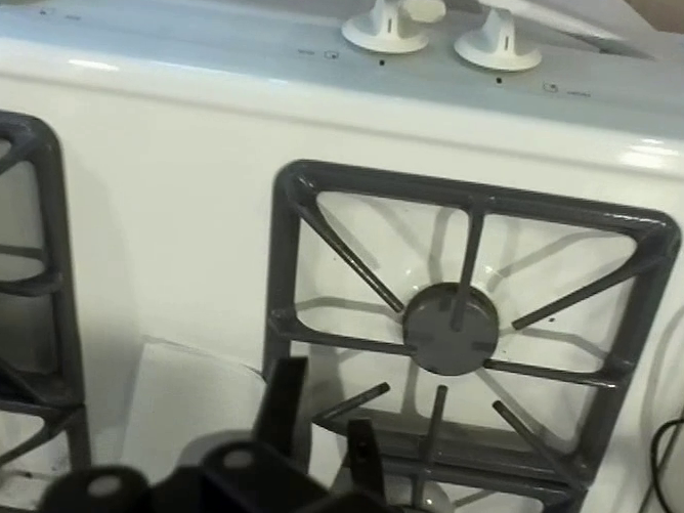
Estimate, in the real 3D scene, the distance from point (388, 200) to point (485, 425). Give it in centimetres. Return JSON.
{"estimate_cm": 21.1}
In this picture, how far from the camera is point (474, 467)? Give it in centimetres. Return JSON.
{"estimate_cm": 57.7}
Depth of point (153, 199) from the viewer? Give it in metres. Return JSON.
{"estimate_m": 0.519}
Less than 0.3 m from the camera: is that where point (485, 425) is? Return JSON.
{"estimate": false}
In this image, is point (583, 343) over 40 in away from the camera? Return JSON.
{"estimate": false}
